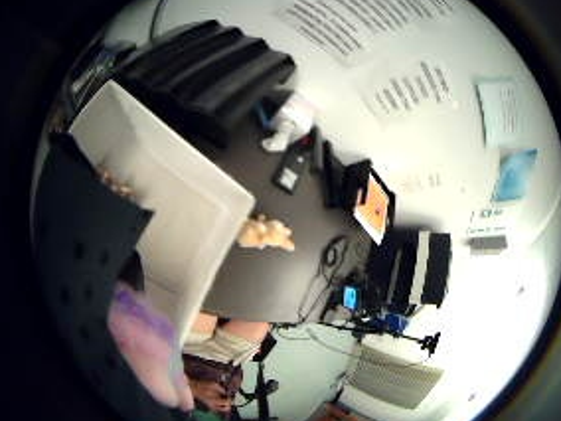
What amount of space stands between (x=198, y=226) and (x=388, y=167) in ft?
2.496

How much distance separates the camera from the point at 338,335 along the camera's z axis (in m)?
1.392

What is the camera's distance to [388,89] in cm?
28.1

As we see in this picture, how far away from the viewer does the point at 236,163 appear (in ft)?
1.386

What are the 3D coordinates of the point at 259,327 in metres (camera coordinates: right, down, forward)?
(-0.096, 0.472, 0.513)

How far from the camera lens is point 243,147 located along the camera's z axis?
43.7cm

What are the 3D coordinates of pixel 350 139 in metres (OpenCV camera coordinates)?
(0.282, -0.293, 0.528)

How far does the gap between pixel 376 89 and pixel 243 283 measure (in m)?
0.699

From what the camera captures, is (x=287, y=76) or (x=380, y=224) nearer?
(x=287, y=76)

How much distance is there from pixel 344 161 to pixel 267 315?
0.722m

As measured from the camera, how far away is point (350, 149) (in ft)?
1.885

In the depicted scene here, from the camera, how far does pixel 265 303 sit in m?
0.437

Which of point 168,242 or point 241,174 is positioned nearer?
point 168,242

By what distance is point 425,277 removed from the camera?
0.609m

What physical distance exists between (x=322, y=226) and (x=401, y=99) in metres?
0.534

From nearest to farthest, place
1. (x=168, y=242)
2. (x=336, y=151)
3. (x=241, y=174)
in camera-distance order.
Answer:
1. (x=168, y=242)
2. (x=241, y=174)
3. (x=336, y=151)

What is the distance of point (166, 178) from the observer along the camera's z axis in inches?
11.63

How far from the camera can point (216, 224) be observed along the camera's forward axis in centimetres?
34.0

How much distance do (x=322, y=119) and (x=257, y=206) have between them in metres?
0.410

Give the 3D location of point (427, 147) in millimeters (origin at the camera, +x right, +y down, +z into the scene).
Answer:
(550, -237, 364)

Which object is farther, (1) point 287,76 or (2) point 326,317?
(2) point 326,317

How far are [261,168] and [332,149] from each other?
1.199 feet

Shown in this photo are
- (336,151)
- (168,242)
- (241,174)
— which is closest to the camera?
(168,242)
